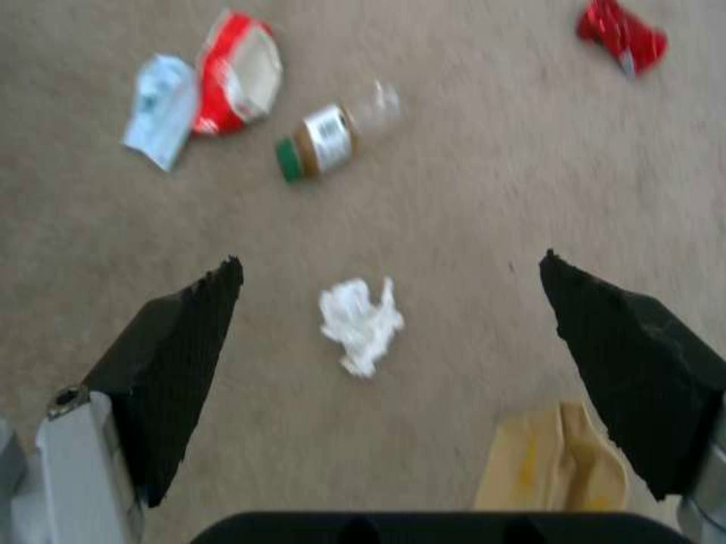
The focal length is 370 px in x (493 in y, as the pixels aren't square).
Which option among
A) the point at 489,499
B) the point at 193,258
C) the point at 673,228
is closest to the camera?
the point at 489,499

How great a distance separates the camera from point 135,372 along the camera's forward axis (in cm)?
7.4

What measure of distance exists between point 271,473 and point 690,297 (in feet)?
1.951

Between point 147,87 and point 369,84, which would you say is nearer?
point 147,87

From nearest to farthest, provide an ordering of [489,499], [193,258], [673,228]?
[489,499], [193,258], [673,228]

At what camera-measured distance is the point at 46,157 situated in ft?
1.541

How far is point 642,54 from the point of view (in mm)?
611

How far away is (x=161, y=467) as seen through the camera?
7.8cm

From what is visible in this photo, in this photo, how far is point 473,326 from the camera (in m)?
0.471

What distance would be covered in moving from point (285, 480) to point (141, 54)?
0.489 metres

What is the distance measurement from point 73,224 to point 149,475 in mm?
490

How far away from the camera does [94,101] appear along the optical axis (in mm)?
500

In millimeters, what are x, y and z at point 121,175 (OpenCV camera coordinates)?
(-311, -93, 473)

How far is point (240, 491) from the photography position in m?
0.389

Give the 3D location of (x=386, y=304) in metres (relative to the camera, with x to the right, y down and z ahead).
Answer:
(0.030, 0.031, 0.452)

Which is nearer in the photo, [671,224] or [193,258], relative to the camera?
[193,258]

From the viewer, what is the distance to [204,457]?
394mm

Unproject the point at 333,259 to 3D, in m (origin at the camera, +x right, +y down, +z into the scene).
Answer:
(-0.036, -0.012, 0.475)

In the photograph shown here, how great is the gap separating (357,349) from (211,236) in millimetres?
214

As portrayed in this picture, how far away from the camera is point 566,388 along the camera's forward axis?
0.460 m

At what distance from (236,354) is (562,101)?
1.900 feet

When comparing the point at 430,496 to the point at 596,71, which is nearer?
the point at 430,496

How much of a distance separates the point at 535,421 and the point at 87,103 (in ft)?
2.107
